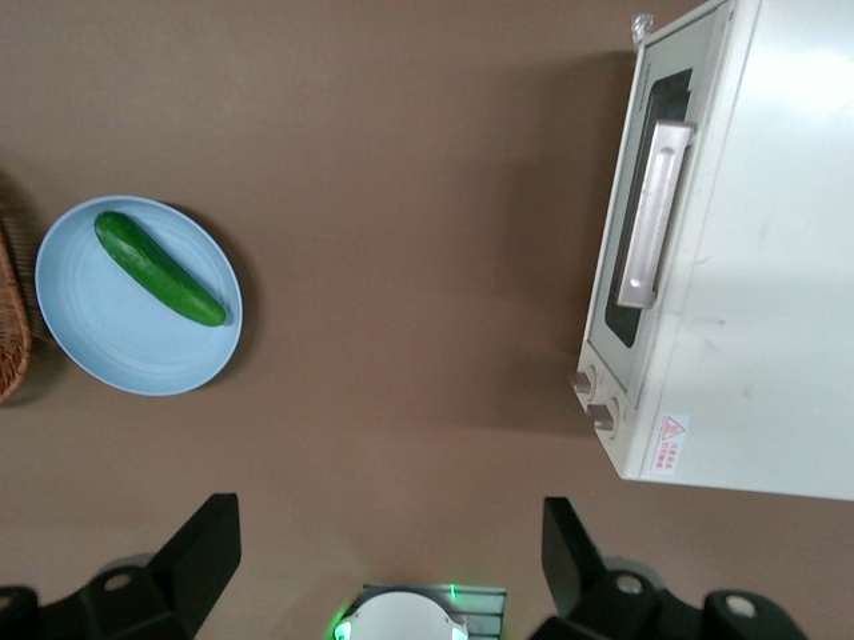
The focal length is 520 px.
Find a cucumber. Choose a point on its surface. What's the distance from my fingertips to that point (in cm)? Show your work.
Where the fingertips would meet: pixel (400, 497), depth ≈ 15.5 cm
Cucumber: pixel (158, 266), depth ≈ 53.7 cm
Ahead = object depth - fingertip depth = 53.7 - 15.5 = 38.2 cm
Right of the fingertips ≈ -27.9 cm
Down from the fingertips ≈ -11.1 cm
Total distance = √(ahead² + right² + down²) = √(38.2² + (-27.9)² + (-11.1)²) = 48.6 cm
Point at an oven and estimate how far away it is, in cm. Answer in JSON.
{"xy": [759, 266], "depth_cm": 36.0}
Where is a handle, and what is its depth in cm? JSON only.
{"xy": [655, 215], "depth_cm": 36.7}
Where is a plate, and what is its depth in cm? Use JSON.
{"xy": [134, 354], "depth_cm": 60.1}
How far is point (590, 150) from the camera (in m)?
0.535
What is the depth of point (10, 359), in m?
0.594
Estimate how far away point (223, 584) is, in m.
0.126
